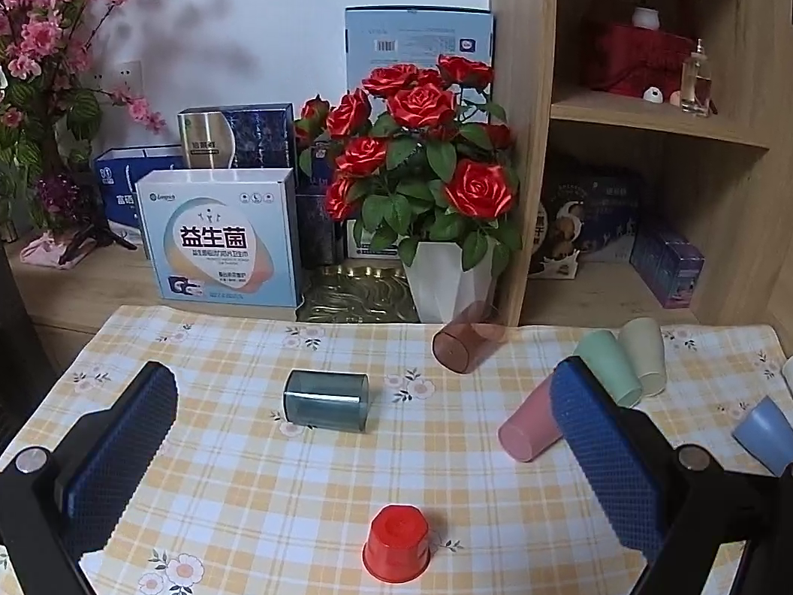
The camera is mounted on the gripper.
**Question:** Is the rose pot at (439, 272) farther from the camera than the grey cup at (327, 400), or is it the other way around? Use a full sentence.
**Answer:** Seen from the camera, of the rose pot at (439, 272) and the grey cup at (327, 400) the further one is the rose pot.

**Question:** Is the table at (244, 490) farther from the camera than the red cup at (396, 544), or is it the other way around? Use a full sentence.
**Answer:** Seen from the camera, of the table at (244, 490) and the red cup at (396, 544) the further one is the table.

**Question:** From the image, estimate how long the grey cup at (327, 400) really is. Round it. Use a full sentence.
**Answer:** The object referred to as the grey cup at (327, 400) is roughly 10 cm long.

**Question:** how far the rose pot at (439, 272) from the table at (244, 490)
Round it. Use a full sentence.
**Answer:** The straight-line distance between the rose pot at (439, 272) and the table at (244, 490) is 39 cm.

